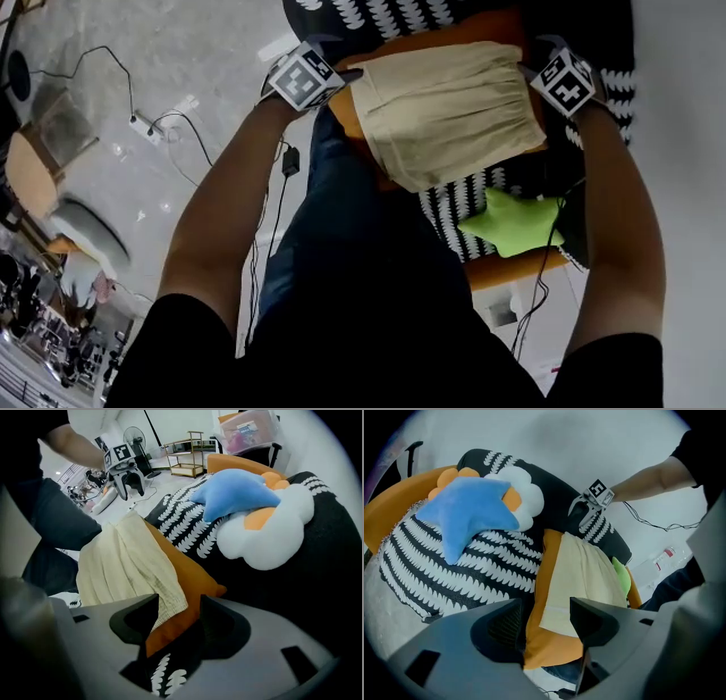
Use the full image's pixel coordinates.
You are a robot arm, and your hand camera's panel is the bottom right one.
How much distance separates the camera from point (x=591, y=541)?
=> Approximately 539 millimetres
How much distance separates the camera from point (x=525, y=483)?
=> Approximately 317 millimetres
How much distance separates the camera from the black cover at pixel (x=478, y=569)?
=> Approximately 191 millimetres
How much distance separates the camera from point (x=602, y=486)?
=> Approximately 215 millimetres
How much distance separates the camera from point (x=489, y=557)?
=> Approximately 229 millimetres
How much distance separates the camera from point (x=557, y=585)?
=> Approximately 207 millimetres
